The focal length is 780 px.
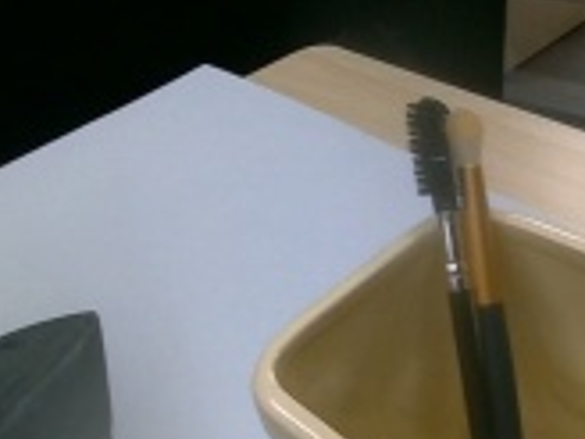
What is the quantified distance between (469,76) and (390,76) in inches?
32.31

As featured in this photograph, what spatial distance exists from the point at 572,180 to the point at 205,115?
0.247 m

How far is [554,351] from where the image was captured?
0.198 meters

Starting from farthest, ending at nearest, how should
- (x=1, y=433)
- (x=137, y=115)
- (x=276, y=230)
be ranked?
(x=137, y=115)
(x=276, y=230)
(x=1, y=433)

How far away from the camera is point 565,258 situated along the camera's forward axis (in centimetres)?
18.0

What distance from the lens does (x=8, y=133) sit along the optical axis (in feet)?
3.145

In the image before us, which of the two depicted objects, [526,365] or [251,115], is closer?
[526,365]

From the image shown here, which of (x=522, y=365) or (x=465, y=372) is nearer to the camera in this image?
(x=465, y=372)

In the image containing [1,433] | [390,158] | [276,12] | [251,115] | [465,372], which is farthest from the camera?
[276,12]

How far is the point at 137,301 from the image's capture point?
388 millimetres

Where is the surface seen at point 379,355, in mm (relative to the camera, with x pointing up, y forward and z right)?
(-35, 198, 23)

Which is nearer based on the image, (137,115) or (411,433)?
(411,433)

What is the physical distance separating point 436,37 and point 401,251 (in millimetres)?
1140

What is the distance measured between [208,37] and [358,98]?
1.796 feet

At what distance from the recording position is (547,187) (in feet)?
1.353

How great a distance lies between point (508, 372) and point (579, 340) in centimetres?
2.1

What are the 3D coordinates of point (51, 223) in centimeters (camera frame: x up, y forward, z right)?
(-0.3, 46.9, -13.6)

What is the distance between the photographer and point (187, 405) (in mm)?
322

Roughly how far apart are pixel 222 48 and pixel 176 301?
0.741 metres

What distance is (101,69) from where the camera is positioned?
99.2cm

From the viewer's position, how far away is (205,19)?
104.6 centimetres

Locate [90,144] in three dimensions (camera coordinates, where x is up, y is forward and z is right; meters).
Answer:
(0.048, 0.542, -0.130)

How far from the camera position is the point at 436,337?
0.688 ft
